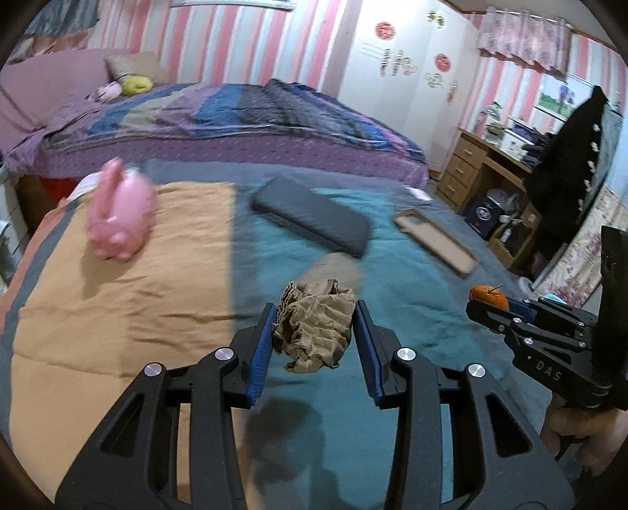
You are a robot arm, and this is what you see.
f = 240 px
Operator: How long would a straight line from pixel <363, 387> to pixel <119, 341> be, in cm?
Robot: 18.8 cm
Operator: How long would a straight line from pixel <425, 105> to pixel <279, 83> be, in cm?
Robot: 150.8 cm
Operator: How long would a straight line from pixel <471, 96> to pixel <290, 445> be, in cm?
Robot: 322.6 cm
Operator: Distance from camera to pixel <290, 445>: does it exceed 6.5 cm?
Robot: Yes
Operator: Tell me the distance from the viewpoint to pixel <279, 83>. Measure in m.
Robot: 2.006 m
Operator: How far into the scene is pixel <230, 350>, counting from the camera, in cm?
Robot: 7.6 cm
